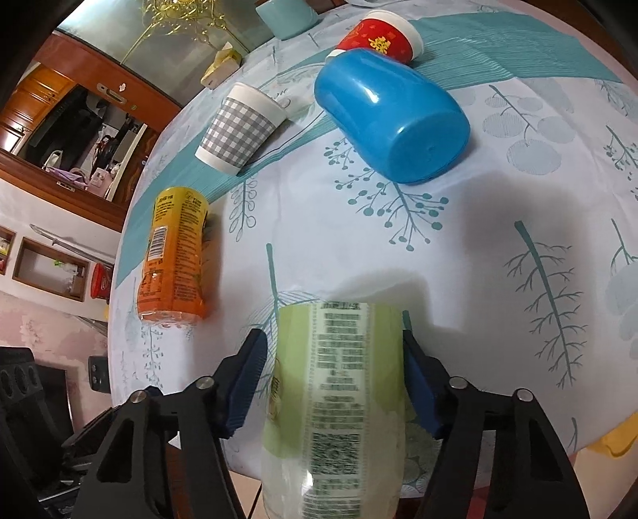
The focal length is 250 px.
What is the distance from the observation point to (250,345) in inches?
3.84

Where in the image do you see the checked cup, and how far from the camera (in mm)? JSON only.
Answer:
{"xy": [241, 130], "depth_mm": 195}

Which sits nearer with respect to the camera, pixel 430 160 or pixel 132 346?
pixel 430 160

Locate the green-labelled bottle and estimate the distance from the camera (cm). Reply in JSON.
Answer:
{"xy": [339, 399], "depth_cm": 7.9}

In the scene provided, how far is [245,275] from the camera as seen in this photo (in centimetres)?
19.5

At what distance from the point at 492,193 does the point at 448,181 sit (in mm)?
30

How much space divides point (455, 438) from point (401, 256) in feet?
0.349

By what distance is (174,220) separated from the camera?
0.628 ft

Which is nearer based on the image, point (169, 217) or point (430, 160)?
point (430, 160)

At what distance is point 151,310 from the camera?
159mm

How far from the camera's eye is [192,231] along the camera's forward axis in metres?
0.205

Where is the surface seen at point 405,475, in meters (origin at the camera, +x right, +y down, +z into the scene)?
(0.044, 0.117, 0.102)

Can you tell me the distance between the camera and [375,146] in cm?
11.7

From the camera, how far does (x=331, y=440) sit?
73mm

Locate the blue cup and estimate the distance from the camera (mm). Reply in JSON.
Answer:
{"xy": [393, 119], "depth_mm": 104}

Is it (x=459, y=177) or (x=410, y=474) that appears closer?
(x=410, y=474)

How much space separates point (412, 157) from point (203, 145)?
0.201m

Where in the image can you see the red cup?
(379,38)

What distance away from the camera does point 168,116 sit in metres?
0.607

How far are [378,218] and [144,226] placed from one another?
1.525 ft

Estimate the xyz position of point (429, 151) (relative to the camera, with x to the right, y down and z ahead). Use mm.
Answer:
(56, -69, 117)
